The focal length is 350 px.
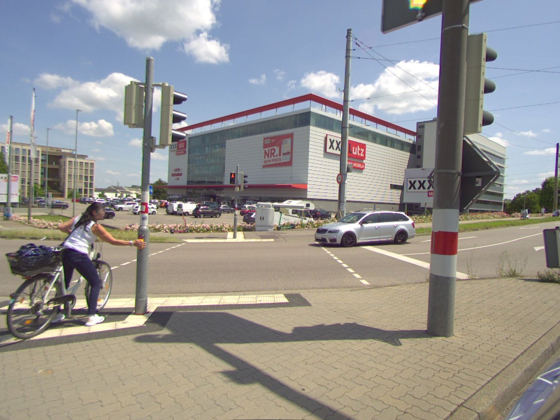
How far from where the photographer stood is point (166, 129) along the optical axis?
4.83 meters

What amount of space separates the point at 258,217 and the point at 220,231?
2459mm

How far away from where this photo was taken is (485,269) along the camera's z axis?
8.77 metres

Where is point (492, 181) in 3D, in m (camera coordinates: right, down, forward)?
(2.25, -0.29, 3.76)

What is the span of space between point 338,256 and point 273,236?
693cm

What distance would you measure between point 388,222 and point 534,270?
6471 millimetres

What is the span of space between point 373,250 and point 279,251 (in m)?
3.40

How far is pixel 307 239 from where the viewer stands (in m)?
16.8

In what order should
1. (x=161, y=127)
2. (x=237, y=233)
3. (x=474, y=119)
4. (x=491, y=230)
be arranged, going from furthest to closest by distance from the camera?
(x=491, y=230) → (x=237, y=233) → (x=161, y=127) → (x=474, y=119)

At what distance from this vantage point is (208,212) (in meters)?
52.5

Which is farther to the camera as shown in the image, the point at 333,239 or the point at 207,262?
the point at 333,239

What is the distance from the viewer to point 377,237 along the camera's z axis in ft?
47.9

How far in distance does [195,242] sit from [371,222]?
769cm

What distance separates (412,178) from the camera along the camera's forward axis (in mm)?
44757

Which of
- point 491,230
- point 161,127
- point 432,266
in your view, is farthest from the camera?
point 491,230

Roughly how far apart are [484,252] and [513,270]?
15.3ft

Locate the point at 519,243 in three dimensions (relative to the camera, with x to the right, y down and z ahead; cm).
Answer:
(987, 134, 1466)

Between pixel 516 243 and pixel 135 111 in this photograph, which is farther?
pixel 516 243

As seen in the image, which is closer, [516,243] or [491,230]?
[516,243]

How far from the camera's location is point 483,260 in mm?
10121

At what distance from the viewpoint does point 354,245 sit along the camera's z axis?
1405 cm

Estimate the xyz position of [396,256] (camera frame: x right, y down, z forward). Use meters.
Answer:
(3.58, 1.38, 10.83)

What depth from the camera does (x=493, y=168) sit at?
3.73m
